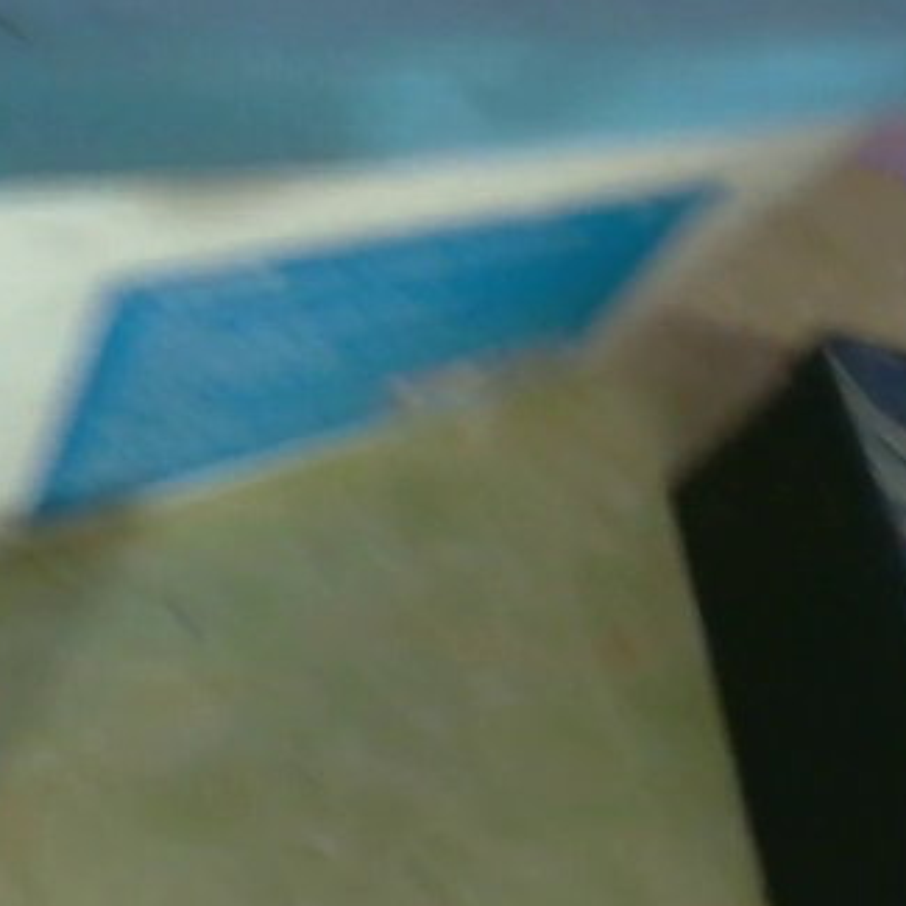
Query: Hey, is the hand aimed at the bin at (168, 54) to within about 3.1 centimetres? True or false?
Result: False.
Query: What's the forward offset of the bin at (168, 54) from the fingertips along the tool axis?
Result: 6.3 centimetres.
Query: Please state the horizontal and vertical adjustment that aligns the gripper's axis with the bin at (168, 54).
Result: Left by 4.3 centimetres, up by 3.4 centimetres.
